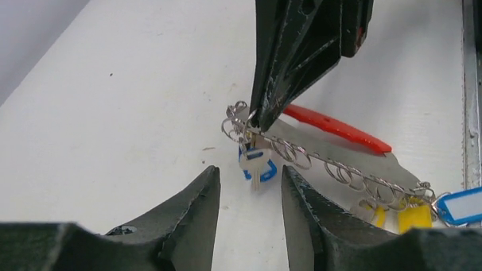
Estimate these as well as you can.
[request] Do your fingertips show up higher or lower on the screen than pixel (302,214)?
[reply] higher
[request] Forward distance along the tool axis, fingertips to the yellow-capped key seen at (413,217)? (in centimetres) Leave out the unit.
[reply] 1.8
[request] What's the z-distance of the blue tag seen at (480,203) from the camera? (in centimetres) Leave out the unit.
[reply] 22.2
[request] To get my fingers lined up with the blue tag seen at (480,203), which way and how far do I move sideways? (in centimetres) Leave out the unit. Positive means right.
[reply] 16.4
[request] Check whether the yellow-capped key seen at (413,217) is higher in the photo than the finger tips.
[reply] no
